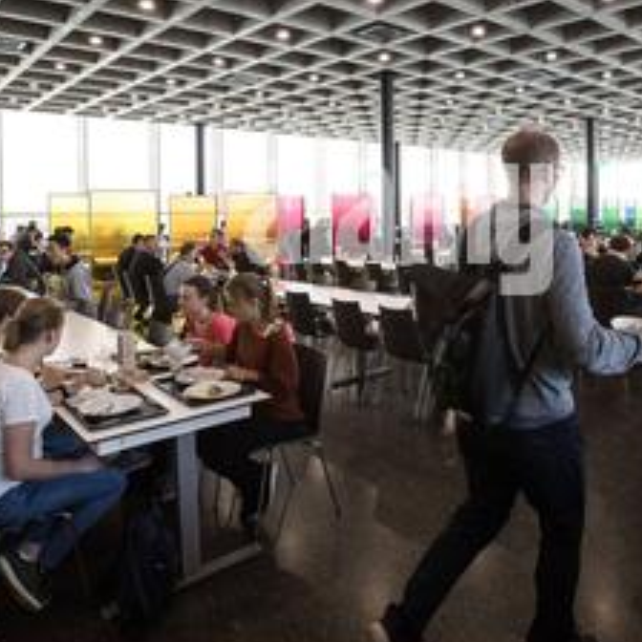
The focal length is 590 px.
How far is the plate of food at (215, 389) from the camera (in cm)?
263.9
